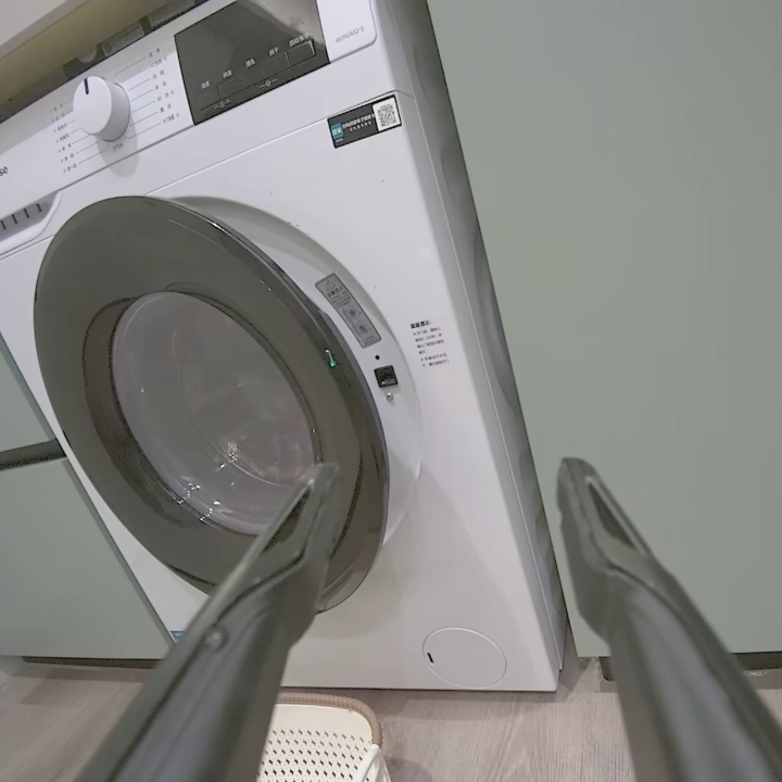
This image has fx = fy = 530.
> is the white dial thinner than 0.03 m across
Write 1 for yes and 0 for no.
0
> From the camera, how far is the white dial (m)? Reply in plain English.
The distance between the lens and the white dial is 0.503 m.
> Nearer to camera: the washing machine, or the black QR sticker? Reply in plain English.
Of the washing machine and the black QR sticker, the shallower in depth is the black QR sticker.
> How far away does the dark display panel sit from the point where this was shot (m)? Reply in plain English.
The camera sees the dark display panel at a depth of 0.475 m.
